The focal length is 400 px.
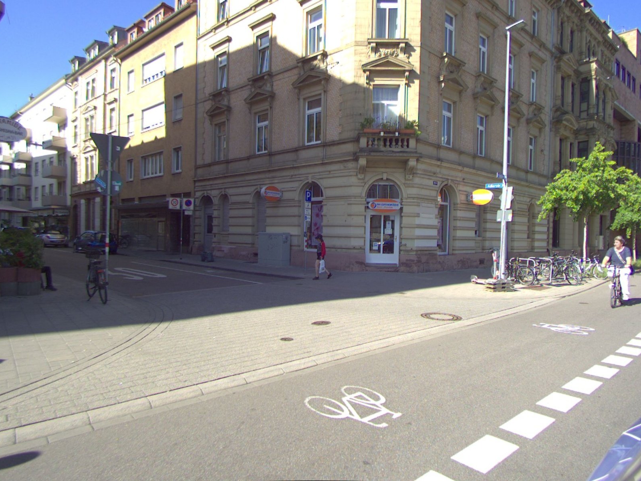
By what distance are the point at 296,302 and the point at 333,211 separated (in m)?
8.22

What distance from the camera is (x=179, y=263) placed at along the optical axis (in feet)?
64.6

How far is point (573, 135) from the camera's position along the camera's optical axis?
26118 millimetres

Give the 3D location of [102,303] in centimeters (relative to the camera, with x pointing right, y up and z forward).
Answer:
(-471, -130, 856)

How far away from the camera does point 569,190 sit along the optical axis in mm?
19434

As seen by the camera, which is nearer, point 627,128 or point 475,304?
point 475,304

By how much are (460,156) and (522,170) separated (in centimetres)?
636

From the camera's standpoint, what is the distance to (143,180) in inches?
1106

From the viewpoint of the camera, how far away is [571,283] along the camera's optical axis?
45.8 feet

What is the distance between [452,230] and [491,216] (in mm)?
3160

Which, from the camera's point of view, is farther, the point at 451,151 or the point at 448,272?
the point at 451,151

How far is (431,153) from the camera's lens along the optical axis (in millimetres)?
16811

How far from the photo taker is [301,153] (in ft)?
59.3

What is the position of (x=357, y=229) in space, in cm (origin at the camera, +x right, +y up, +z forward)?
(152, 44, 1626)

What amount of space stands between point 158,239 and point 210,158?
7.55 m

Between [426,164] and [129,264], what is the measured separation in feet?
45.2

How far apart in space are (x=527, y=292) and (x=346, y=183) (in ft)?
25.7

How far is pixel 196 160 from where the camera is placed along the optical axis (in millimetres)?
23766

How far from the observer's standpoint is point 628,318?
788 centimetres

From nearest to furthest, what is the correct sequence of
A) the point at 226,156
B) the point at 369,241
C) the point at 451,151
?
the point at 451,151 < the point at 369,241 < the point at 226,156

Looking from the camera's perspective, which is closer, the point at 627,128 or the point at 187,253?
the point at 187,253

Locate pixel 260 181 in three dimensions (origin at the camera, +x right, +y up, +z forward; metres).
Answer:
(-3.01, 2.85, 19.89)

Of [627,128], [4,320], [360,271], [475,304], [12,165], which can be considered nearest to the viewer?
[4,320]
